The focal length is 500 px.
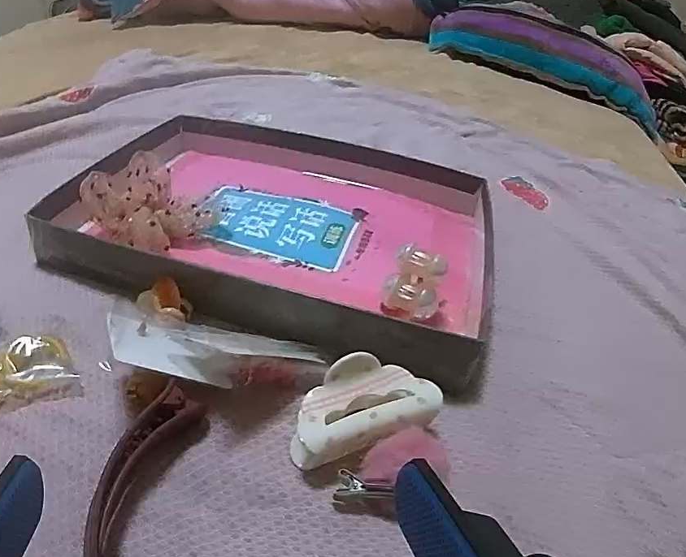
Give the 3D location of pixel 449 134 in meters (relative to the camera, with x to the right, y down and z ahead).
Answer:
(0.144, -0.185, 0.620)

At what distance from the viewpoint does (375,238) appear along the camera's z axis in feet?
1.268

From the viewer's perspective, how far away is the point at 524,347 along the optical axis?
1.030ft

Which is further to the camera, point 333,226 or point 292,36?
point 292,36

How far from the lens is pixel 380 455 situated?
0.702 feet

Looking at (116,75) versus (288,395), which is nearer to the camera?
(288,395)

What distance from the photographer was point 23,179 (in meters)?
0.399

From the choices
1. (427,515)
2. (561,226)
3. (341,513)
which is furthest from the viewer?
(561,226)

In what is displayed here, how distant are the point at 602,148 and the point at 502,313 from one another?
62.8 cm

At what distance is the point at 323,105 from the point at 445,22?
768mm

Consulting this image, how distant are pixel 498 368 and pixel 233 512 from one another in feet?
0.594

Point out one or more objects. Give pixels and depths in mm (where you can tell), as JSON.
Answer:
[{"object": "small pale clip", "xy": [413, 279], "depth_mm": 308}, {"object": "clear carded packet", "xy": [198, 351]}, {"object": "fuzzy pink clip", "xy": [401, 453]}, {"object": "peach bow", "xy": [134, 202], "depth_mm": 340}]

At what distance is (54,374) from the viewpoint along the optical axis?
0.767 ft

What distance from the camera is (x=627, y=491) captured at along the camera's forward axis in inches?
9.19

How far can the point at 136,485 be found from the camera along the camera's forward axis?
0.196 meters

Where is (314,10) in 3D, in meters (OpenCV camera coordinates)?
(-0.036, -0.736, 1.239)

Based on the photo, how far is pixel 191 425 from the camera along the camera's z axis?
0.226m

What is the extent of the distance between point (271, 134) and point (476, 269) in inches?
9.26
